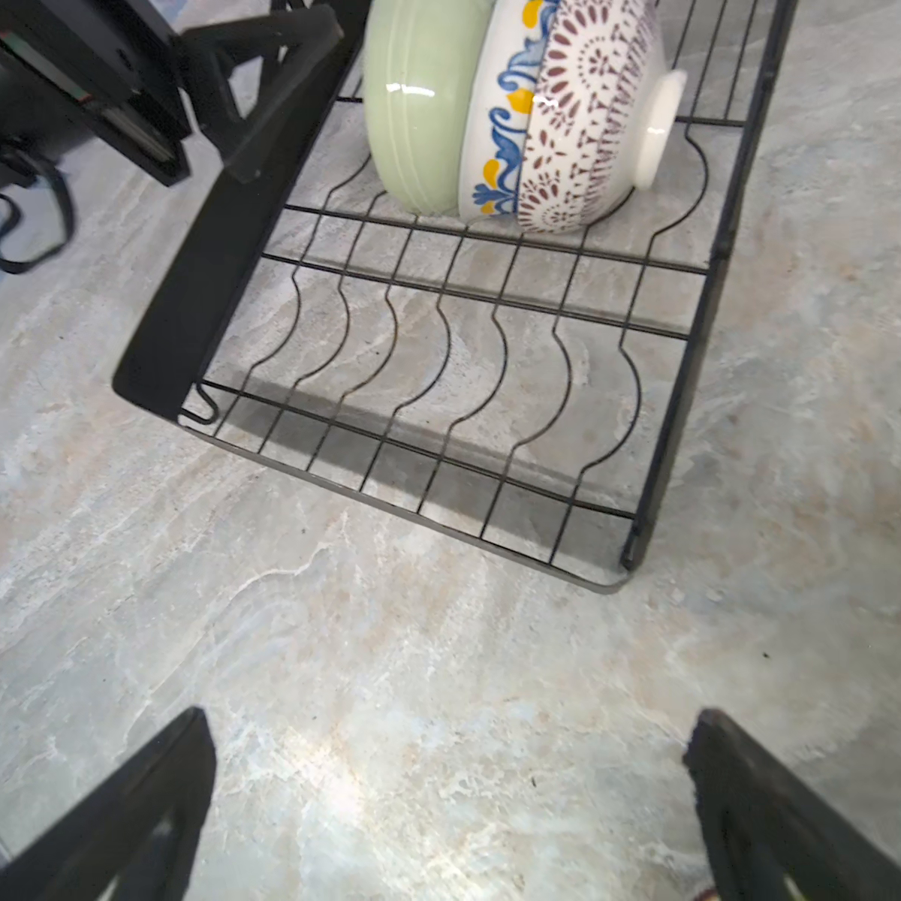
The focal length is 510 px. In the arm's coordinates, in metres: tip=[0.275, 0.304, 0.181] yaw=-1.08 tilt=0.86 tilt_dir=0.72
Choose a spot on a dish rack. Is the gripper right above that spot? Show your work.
Dish rack: at (456, 370)
Spot straight below the gripper: (546, 689)
Offset right in the image ≈ -0.045 m
Offset up in the image ≈ 0.164 m
Image right, in the arm's axes = (cos(yaw), sin(yaw)) = (cos(-1.08), sin(-1.08)) = (0.471, -0.882)
Image up, in the arm's axes = (-sin(yaw), cos(yaw)) = (0.882, 0.471)
Move = offset right · image right + offset up · image up = -0.045 · (0.471, -0.882) + 0.164 · (0.882, 0.471) = (0.123, 0.117) m
New position = tip + move = (0.275, 0.304) + (0.123, 0.117) = (0.398, 0.421) m
Distance to move = √(0.123² + 0.117²) = 0.170 m
Lined up (within 0.02 m)? 0.170 ≥ 0.02, so no
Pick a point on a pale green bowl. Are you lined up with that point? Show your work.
Pale green bowl: at (426, 35)
Spot straight below the gripper: (546, 689)
Offset right in the image ≈ -0.031 m
Offset up in the image ≈ 0.267 m
Image right, in the arm's axes = (cos(yaw), sin(yaw)) = (cos(-1.08), sin(-1.08)) = (0.471, -0.882)
Image up, in the arm's axes = (-sin(yaw), cos(yaw)) = (0.882, 0.471)
Move = offset right · image right + offset up · image up = -0.031 · (0.471, -0.882) + 0.267 · (0.882, 0.471) = (0.221, 0.153) m
New position = tip + move = (0.275, 0.304) + (0.221, 0.153) = (0.496, 0.457) m
Distance to move = √(0.221² + 0.153²) = 0.269 m
Lined up (within 0.02 m)? 0.269 ≥ 0.02, so no
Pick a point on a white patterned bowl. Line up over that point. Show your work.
White patterned bowl: at (606, 91)
Spot straight below the gripper: (546, 689)
Offset right in the image ≈ 0.047 m
Offset up in the image ≈ 0.233 m
Image right, in the arm's axes = (cos(yaw), sin(yaw)) = (cos(-1.08), sin(-1.08)) = (0.471, -0.882)
Image up, in the arm's axes = (-sin(yaw), cos(yaw)) = (0.882, 0.471)
Move = offset right · image right + offset up · image up = 0.047 · (0.471, -0.882) + 0.233 · (0.882, 0.471) = (0.228, 0.068) m
New position = tip + move = (0.275, 0.304) + (0.228, 0.068) = (0.503, 0.372) m
Distance to move = √(0.228² + 0.068²) = 0.238 m
Lined up to begin with (within 0.02 m)? 0.238 ≥ 0.02, so no
